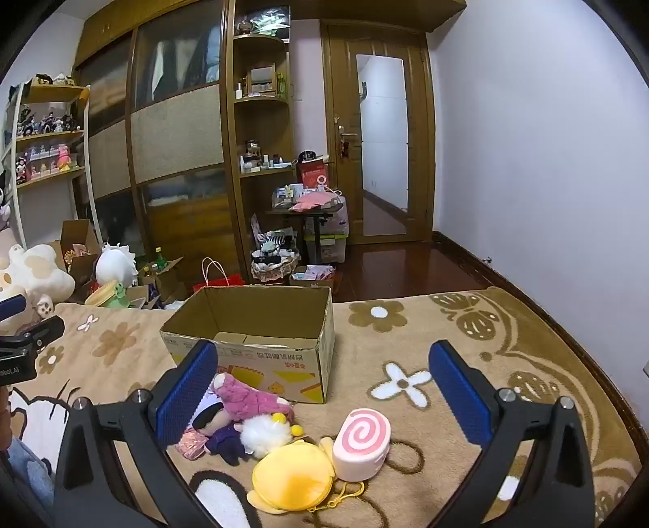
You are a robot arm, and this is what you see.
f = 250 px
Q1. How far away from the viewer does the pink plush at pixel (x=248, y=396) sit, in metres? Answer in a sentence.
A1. The estimated depth of the pink plush at pixel (x=248, y=396) from the camera is 0.248 m.

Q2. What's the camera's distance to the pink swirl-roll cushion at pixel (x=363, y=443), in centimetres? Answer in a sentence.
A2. Looking through the camera, the pink swirl-roll cushion at pixel (x=363, y=443) is about 20.3 cm away.

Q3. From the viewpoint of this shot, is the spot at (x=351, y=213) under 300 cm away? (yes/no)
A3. Yes.

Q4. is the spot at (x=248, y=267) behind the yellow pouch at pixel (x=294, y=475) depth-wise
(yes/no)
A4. Yes.

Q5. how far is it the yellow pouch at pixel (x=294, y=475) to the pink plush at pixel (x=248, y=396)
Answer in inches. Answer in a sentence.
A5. Between the yellow pouch at pixel (x=294, y=475) and the pink plush at pixel (x=248, y=396), the distance is 4.1 in.

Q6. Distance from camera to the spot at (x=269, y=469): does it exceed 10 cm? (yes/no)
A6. Yes.

